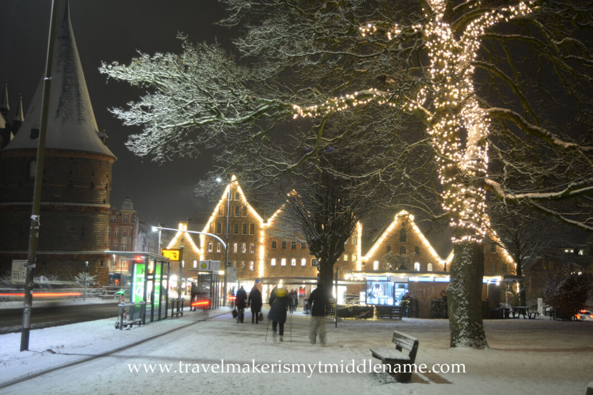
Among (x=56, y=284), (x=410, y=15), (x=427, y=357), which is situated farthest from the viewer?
(x=56, y=284)

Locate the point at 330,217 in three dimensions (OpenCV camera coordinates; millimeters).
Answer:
(1995, 1152, 32406)

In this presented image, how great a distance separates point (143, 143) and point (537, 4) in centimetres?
1102

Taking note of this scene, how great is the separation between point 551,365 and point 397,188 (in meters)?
6.68

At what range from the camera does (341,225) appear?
33.1 meters

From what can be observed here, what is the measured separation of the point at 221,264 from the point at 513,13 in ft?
227

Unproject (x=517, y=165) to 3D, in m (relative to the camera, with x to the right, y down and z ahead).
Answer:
(5.90, -0.84, 14.85)

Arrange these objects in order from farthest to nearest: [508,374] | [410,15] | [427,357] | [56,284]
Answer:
[56,284] → [410,15] → [427,357] → [508,374]

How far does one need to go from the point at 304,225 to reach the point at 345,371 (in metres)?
23.5

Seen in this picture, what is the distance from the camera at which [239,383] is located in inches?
372

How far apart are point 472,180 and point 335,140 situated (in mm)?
4570

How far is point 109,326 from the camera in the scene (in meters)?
20.7

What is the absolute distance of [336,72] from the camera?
16375mm

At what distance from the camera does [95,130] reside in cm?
7219

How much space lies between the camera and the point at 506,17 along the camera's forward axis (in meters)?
14.6

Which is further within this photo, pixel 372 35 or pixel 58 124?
pixel 58 124

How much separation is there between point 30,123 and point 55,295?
30.4 metres

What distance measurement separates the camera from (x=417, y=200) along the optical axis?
16.6m

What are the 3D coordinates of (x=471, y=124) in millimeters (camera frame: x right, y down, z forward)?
(4830, -2011, 15391)

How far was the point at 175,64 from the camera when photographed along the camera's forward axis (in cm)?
1466

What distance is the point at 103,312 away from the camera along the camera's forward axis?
34094 mm

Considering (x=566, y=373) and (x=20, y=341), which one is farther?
(x=20, y=341)

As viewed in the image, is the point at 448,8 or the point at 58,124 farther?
the point at 58,124
